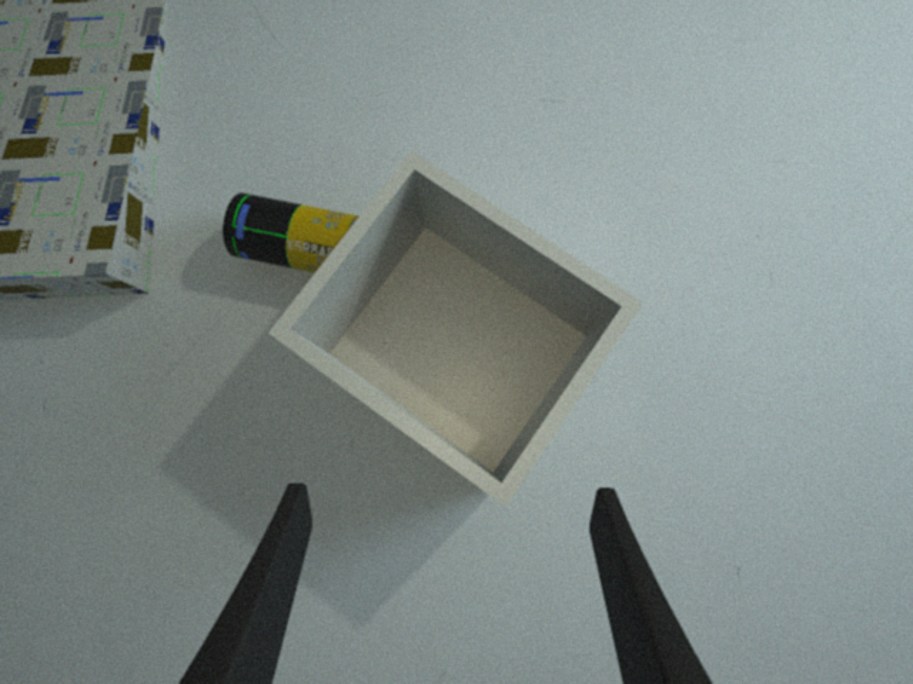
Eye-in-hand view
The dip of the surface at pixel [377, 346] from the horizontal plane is 0°.
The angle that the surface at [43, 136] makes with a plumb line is 79°.
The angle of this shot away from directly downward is 10°.
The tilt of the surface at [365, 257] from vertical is 0°.
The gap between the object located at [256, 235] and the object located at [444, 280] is 0.8 cm.
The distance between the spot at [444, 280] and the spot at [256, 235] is 9.5 cm.
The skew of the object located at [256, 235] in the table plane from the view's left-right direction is 12°.
